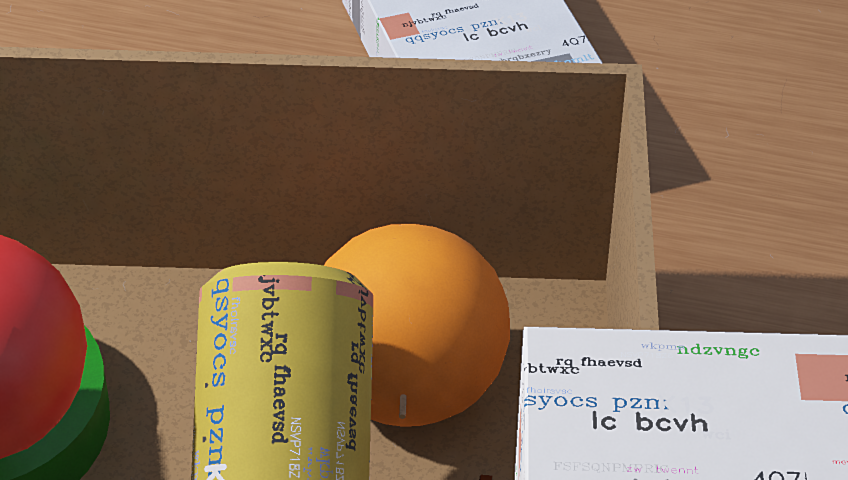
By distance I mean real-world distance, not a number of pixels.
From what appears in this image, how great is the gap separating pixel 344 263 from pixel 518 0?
236 millimetres

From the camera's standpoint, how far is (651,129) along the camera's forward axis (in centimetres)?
95.6

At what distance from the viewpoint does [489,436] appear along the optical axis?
817 mm

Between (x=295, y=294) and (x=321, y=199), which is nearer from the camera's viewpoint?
(x=295, y=294)

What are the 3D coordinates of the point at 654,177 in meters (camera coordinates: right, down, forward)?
(0.107, -0.029, 0.932)

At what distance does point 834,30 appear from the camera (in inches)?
39.77

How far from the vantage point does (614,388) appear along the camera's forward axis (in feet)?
1.454

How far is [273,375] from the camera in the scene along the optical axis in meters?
0.687

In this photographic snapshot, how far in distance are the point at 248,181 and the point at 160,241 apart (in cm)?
5.5

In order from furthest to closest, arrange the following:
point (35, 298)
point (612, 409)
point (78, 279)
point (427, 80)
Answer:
1. point (78, 279)
2. point (427, 80)
3. point (35, 298)
4. point (612, 409)

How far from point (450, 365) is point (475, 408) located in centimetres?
6.1

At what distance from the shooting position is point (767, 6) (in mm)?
1024

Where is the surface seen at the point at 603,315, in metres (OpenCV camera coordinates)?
(0.077, 0.032, 0.865)

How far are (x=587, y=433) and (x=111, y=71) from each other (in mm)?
420

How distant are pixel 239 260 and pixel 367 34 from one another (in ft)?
0.530

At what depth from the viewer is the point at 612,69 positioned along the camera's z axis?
800 millimetres

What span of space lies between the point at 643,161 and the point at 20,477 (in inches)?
10.48

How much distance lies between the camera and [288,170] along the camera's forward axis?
841mm

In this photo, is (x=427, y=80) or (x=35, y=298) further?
(x=427, y=80)

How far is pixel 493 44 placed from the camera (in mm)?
945

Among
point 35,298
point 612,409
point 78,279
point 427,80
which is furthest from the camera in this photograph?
point 78,279

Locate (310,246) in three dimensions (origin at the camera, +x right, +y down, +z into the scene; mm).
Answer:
(-49, 3, 872)

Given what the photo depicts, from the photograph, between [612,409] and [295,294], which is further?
[295,294]
